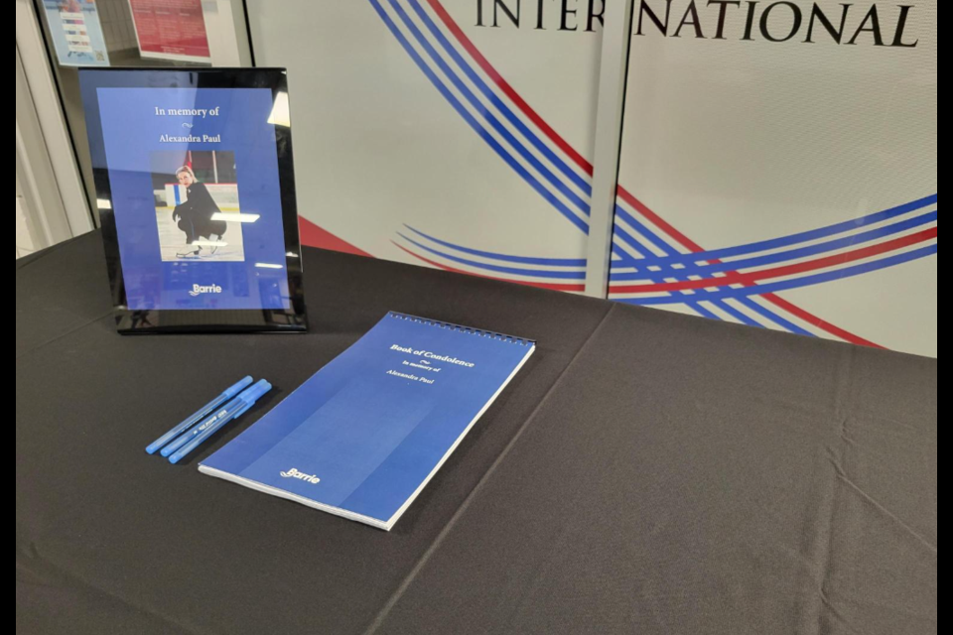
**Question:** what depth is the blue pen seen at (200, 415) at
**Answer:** Its depth is about 1.012 m.

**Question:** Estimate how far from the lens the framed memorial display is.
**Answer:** It's roughly 1.109 m from the lens.

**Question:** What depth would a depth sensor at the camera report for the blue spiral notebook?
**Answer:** I'd estimate 0.999 m.

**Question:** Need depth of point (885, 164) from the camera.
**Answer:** About 1.119 m.

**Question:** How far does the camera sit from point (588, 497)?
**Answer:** Roughly 0.924 m.

